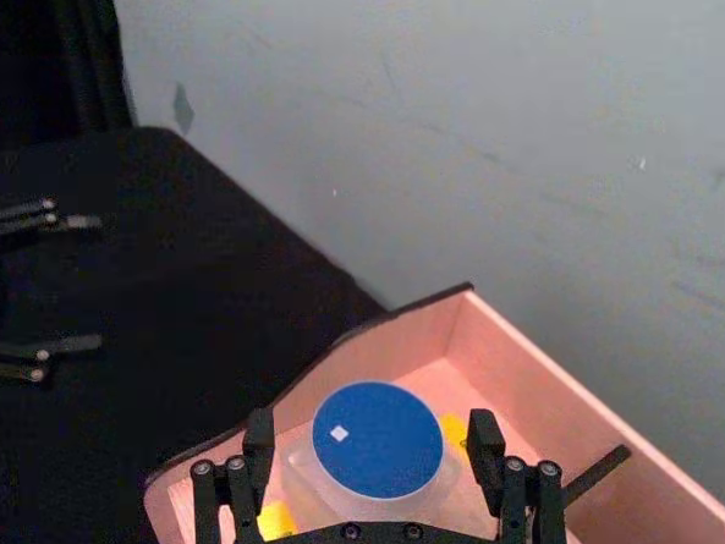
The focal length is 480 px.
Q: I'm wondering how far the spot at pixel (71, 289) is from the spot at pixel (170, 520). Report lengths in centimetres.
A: 28.3 cm
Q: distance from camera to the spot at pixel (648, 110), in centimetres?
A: 23.5 cm
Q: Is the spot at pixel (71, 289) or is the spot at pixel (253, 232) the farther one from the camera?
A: The spot at pixel (253, 232)
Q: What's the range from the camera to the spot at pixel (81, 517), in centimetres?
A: 28.2 cm
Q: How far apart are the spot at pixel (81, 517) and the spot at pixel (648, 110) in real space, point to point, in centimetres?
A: 38.5 cm
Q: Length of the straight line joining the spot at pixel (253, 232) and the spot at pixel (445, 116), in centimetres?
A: 27.7 cm
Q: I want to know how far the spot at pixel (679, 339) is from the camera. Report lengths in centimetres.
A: 26.5 cm
